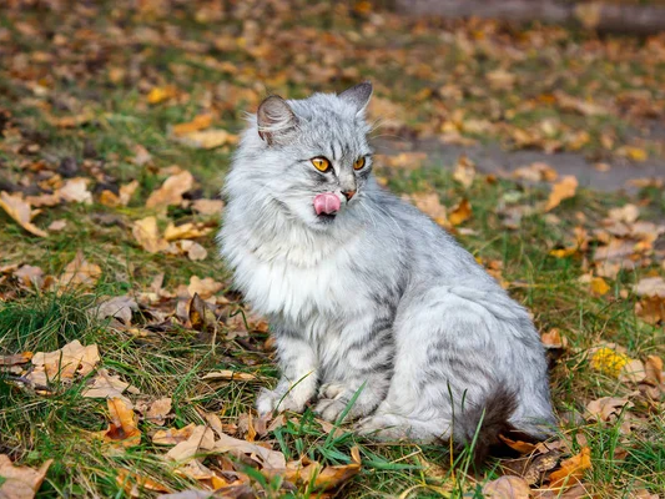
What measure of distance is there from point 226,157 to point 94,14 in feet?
15.8

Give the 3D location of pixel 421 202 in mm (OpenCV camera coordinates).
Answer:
(658, -347, 5705)

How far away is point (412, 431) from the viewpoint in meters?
3.34

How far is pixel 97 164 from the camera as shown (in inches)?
222

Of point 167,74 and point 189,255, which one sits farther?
point 167,74

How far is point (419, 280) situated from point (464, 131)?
4.50 m

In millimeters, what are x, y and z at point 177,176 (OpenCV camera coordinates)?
(-1086, -512, 5388)

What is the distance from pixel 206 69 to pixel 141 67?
75 centimetres

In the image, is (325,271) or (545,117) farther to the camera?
(545,117)

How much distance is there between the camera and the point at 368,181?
3.72 m

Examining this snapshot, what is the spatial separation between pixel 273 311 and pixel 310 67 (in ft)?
20.3

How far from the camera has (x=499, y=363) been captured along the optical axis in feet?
11.1

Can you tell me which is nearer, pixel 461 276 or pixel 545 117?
pixel 461 276

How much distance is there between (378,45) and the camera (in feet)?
35.8

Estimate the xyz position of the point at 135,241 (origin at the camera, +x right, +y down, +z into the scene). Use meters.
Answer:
(-1.22, -0.05, 4.77)

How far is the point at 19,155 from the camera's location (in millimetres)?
5569

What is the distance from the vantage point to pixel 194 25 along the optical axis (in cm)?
1032

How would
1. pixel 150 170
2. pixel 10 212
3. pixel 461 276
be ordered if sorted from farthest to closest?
pixel 150 170
pixel 10 212
pixel 461 276

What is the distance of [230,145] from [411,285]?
3145 mm

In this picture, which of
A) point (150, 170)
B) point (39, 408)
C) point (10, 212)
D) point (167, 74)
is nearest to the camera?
point (39, 408)

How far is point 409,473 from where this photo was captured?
3112mm

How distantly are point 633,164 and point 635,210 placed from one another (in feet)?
5.91

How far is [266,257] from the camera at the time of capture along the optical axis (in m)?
3.62
